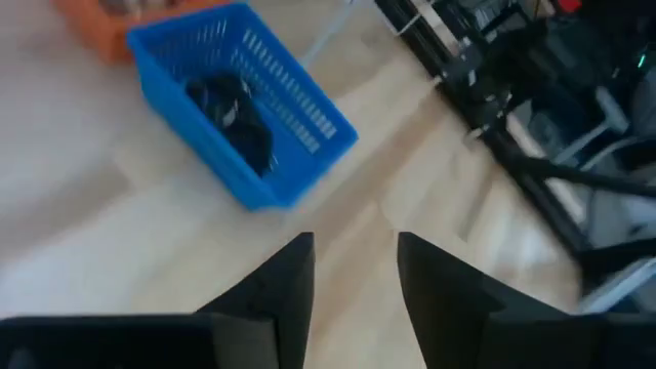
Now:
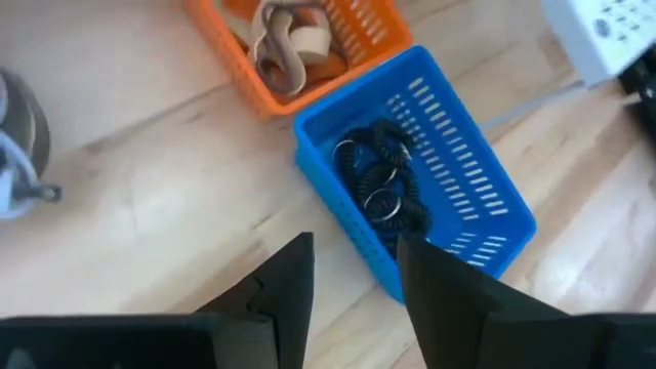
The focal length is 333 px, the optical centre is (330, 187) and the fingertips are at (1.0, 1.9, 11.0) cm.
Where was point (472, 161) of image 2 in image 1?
[300, 92]
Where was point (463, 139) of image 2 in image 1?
[290, 75]
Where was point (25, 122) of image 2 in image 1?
out of view
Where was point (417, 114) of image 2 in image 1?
[254, 62]
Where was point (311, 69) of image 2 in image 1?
[145, 2]
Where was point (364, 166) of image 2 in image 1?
[211, 103]
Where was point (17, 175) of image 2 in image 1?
out of view
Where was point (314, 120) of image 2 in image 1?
[154, 40]
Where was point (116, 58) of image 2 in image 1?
out of view
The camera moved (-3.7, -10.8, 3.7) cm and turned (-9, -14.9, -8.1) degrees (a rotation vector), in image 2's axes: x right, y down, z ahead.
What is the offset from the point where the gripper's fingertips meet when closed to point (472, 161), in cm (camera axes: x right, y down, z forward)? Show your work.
Match in image 1: (300, 92)
Lens distortion: small
Without the rotation = (300, 92) rotated by (9, 14.9, 8.1) degrees = (407, 33)
Shift in y = 33 - 161 = -128 px
Pixels from centre = 33 - 187 = -154 px
Depth = (focal length * move down - pixels from centre * move ahead) / shift = (333 * (-10.8) - (-154) * 3.7) / (-128) = (-3596.4 - (-569.8)) / (-128) = -3026.6 / (-128) = 23.6 cm
Right of the camera = (x - centre x) * depth / focal length = (472 - 330) * 23.6 / 333 = 10.1 cm
Down from the camera = (y - centre y) * depth / focal length = (161 - 187) * 23.6 / 333 = -1.8 cm
From the fingertips = (right, down, depth) - fingertips = (10.1, -1.8, 23.6) - (1.0, 1.9, 11.0) = (9.1, -3.7, 12.6) cm
Is that point where the fingertips would close? no
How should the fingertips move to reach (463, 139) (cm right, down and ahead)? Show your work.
Match in image 1: (290, 75)
Lens distortion: small
Without the rotation = (290, 75) rotated by (9, 14.9, 8.1) degrees = (399, 13)
Shift in y = 13 - 139 = -126 px
Pixels from centre = 13 - 187 = -174 px
Depth = (focal length * move down - pixels from centre * move ahead) / shift = (333 * (-10.8) - (-174) * 3.7) / (-126) = (-3596.4 - (-643.8)) / (-126) = -2952.6 / (-126) = 23.4 cm
Right of the camera = (x - centre x) * depth / focal length = (463 - 330) * 23.4 / 333 = 9.3 cm
Down from the camera = (y - centre y) * depth / focal length = (139 - 187) * 23.4 / 333 = -3.4 cm
From the fingertips = (right, down, depth) - fingertips = (9.3, -3.4, 23.4) - (1.0, 1.9, 11.0) = (8.3, -5.3, 12.4) cm
Is that point where the fingertips would close? no
